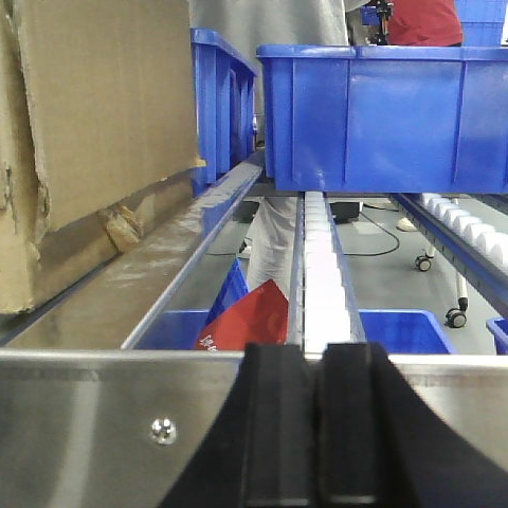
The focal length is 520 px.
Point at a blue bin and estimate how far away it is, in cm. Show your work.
Location: (404, 116)
Opposite edges: (406, 47), (406, 193)
Size in pixels = 193 - 47 = 146 px
Physical size: about 17.3 cm
Depth = focal length * physical size / size in pixels = 520 * 17.3 / 146 = 61.6 cm
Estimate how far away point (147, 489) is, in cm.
15.8
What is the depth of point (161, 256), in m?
0.319
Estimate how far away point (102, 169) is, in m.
0.299
